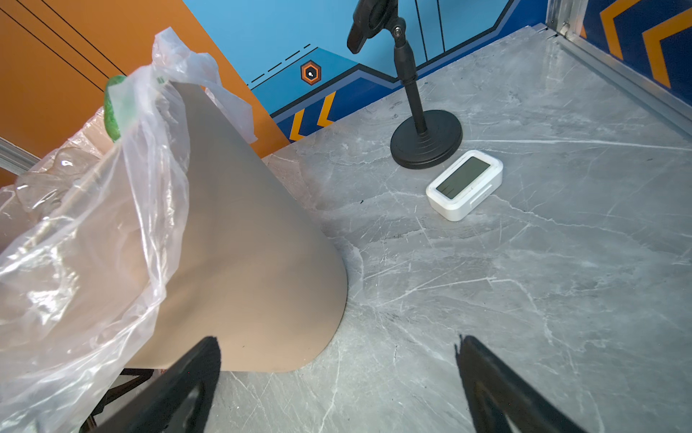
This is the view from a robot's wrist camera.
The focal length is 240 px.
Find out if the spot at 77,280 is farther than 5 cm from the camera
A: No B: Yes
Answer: B
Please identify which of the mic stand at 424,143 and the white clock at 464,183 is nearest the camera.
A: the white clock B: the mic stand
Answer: A
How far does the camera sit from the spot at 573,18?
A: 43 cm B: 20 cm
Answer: A
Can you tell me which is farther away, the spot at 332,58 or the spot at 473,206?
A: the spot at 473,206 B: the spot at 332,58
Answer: B
